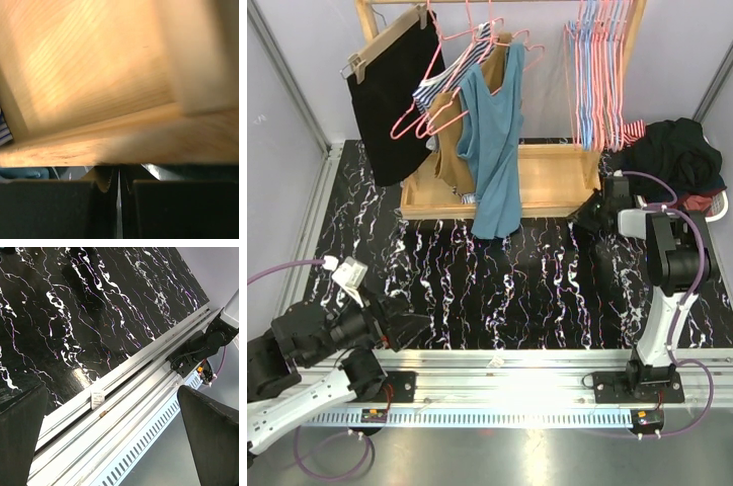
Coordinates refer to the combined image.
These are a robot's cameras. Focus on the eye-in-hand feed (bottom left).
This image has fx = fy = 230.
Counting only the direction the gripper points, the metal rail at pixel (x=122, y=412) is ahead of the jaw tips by 13 cm.
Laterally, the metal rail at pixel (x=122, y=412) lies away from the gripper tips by 1 cm right.
